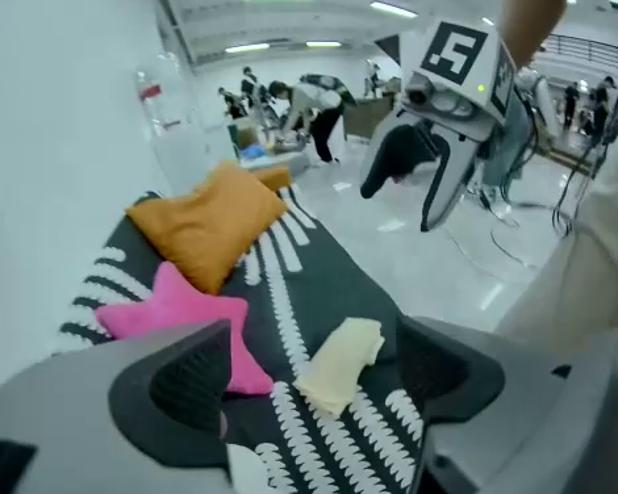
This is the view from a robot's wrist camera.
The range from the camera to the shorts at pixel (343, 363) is 385 mm.
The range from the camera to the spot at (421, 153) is 212 mm.
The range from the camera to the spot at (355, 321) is 439 mm.
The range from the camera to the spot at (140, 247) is 482 mm.
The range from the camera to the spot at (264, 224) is 778 mm.
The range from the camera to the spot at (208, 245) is 586 mm.
